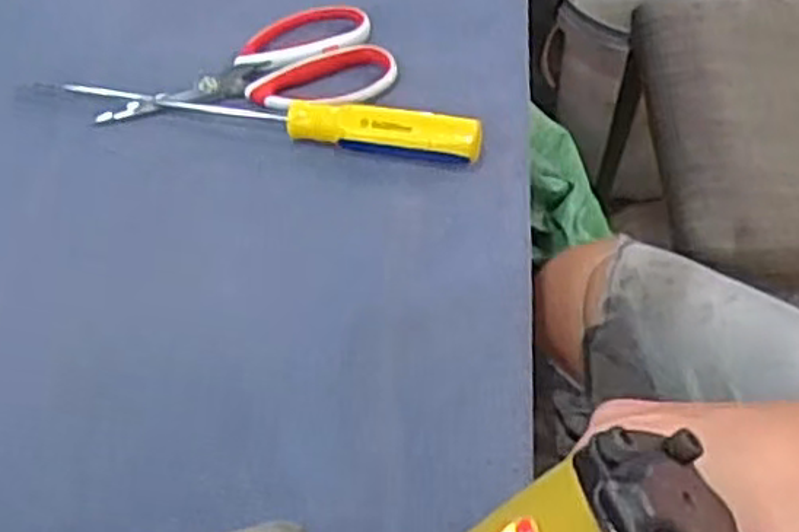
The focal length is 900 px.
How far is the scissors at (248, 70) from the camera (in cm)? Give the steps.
Edge pixels: (95, 117), (391, 88)
Actual size across the view ~ 19.2 cm
Size in pixels = sqrt((391 - 95)**2 + (117 - 88)**2) = 297 px
Distance from the camera = focal length * actual size / size in pixels = 900 * 19.2 / 297 = 58.2 cm
